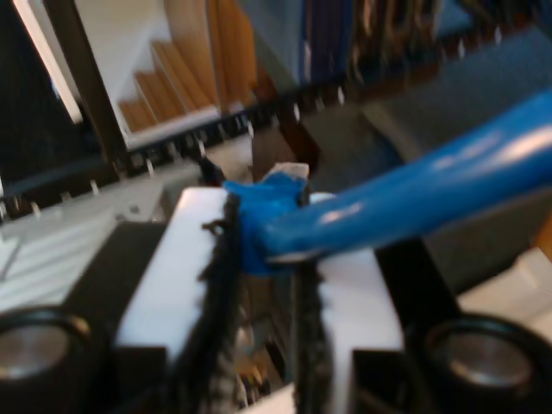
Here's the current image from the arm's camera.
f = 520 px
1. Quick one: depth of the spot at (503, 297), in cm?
175.9 cm.
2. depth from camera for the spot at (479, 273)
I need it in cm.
170.8 cm.
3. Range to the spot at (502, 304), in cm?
173.7 cm.
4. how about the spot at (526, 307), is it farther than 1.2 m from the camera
Yes.
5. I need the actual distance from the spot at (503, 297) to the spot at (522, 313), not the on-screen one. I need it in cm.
7.5 cm.
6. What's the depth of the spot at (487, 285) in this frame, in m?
1.783 m.
